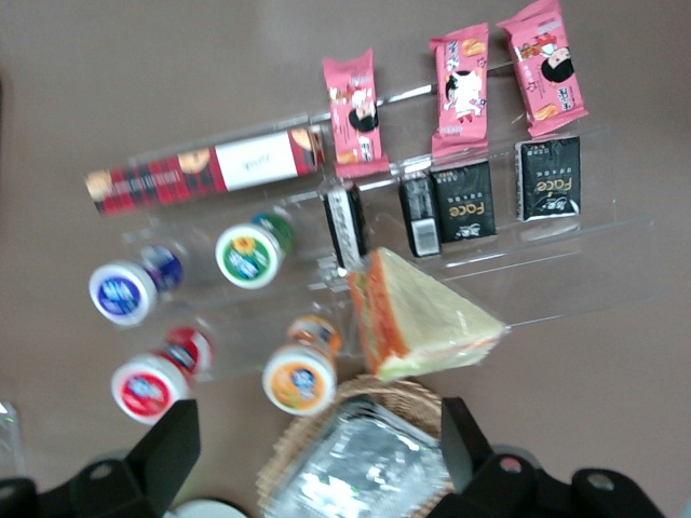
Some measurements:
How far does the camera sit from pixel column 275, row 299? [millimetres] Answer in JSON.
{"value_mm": 556}

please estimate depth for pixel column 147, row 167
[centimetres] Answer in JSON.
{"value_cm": 41.5}

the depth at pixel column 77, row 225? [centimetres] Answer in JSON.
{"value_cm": 55.5}

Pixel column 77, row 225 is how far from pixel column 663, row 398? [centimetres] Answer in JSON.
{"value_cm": 82.9}

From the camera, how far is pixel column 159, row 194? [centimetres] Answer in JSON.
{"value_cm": 42.1}

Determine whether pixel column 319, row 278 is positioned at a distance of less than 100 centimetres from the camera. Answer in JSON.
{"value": true}

